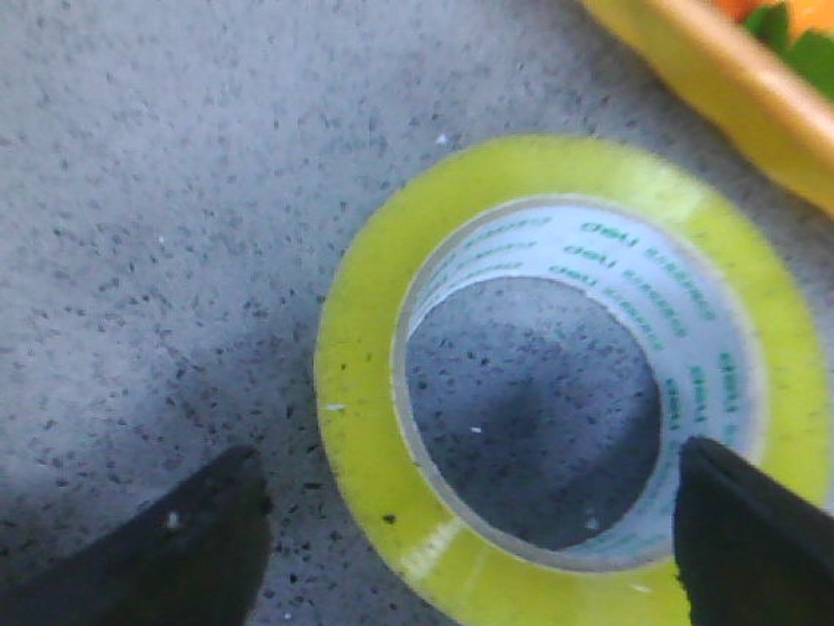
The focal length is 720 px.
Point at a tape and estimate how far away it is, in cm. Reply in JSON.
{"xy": [594, 216], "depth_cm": 16.3}
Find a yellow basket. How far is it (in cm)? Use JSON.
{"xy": [796, 135], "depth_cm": 16.8}
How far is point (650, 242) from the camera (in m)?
0.166
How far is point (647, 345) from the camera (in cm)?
19.6
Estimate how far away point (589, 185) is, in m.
0.159
